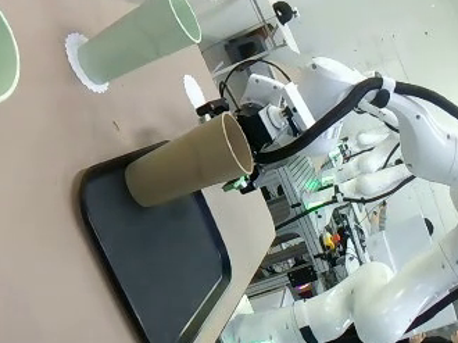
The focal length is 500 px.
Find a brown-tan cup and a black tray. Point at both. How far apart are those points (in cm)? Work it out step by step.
Brown-tan cup: at (211, 156), depth: about 60.2 cm
Black tray: at (165, 256), depth: about 69.2 cm
Difference across the image: about 14.1 cm
Depth difference = 69.2 - 60.2 = 9.0 cm
Total distance = sqrt(difference across the image^2 + depth difference^2) = sqrt(14.1^2 + 9.0^2) = 16.7 cm
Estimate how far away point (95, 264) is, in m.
0.54
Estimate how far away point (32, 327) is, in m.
0.42
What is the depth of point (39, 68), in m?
0.55
